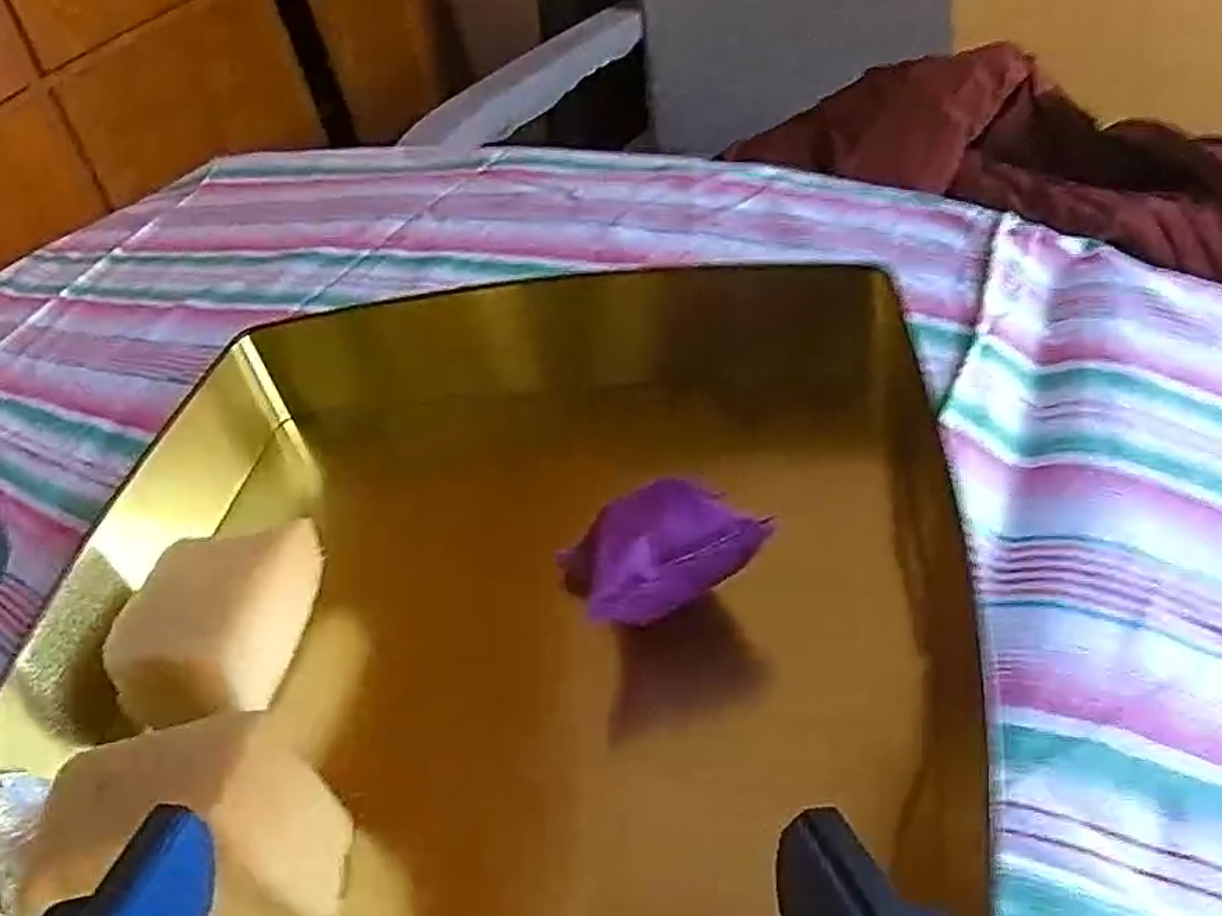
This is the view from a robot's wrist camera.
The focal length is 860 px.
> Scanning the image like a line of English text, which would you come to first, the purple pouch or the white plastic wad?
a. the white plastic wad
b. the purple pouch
a.
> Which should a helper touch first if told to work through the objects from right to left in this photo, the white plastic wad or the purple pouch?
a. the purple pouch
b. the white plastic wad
a.
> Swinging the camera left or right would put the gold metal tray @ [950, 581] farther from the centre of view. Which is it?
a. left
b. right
a.
